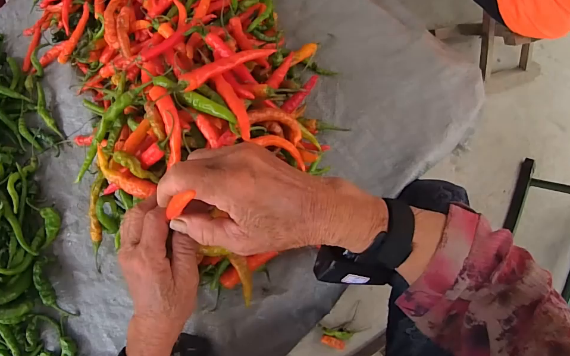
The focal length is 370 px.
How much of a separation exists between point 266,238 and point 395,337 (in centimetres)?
26.3

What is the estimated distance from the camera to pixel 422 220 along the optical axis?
0.932 ft

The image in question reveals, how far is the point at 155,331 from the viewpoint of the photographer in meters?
0.286

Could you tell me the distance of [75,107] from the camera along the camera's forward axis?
45.1cm

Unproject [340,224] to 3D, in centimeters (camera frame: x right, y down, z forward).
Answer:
(4.0, 3.4, 26.1)

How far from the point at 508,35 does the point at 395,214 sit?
2.015 feet

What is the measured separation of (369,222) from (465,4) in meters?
1.013

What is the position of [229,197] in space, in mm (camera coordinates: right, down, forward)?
(-35, 12, 230)

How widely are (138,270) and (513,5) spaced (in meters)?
0.730

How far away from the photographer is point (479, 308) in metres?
0.271

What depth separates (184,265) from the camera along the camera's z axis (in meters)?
0.293

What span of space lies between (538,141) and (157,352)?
110.3 cm

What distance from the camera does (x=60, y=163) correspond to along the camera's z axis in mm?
440

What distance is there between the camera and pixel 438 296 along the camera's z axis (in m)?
0.286

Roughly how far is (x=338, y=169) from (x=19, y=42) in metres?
0.623

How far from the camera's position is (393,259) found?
273 millimetres

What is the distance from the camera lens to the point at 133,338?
295mm

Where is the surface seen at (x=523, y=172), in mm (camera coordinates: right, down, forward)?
(663, 9, 853)
